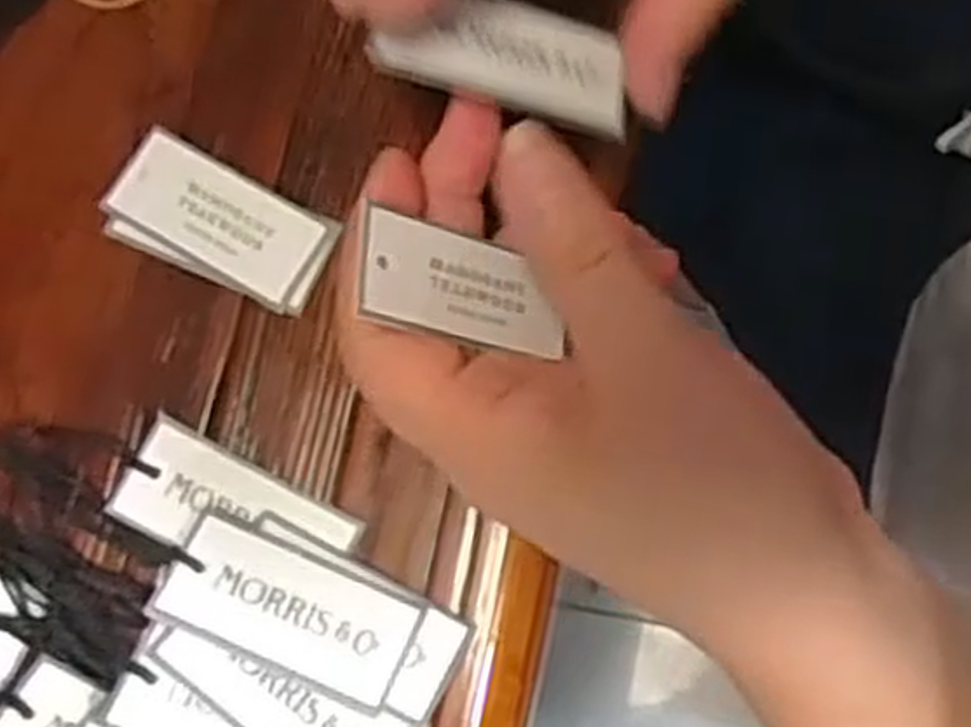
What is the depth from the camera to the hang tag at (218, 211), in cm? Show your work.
Edges: (119, 172), (319, 280)
True size parallel to the image plane ~ 5.9 cm
Size in the image = sqrt((319 - 119)**2 + (280 - 172)**2) = 227 px
Focal length ~ 1300 px
Distance = focal length * true size / size in the image = 1300 * 5.9 / 227 = 33.8 cm
